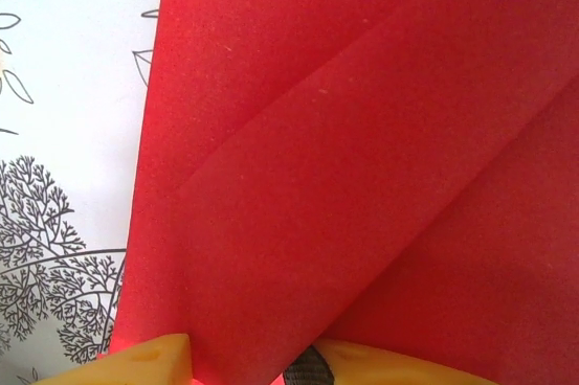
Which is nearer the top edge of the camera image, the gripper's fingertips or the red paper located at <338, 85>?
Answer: The red paper located at <338, 85> is closer to the top edge than the gripper's fingertips.
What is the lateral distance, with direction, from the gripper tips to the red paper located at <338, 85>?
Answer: Taken left-right from the claw, the red paper located at <338, 85> is located 0.6 inches to the right.
